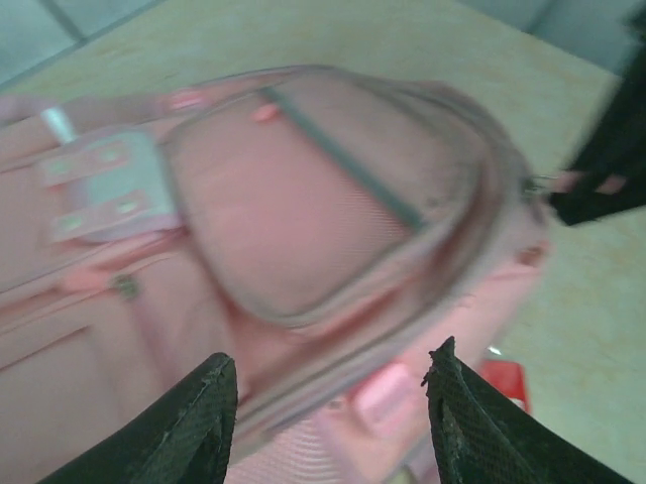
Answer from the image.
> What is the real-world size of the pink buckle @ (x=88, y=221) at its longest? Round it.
6cm
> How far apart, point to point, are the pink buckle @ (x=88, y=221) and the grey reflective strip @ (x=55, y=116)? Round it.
16cm
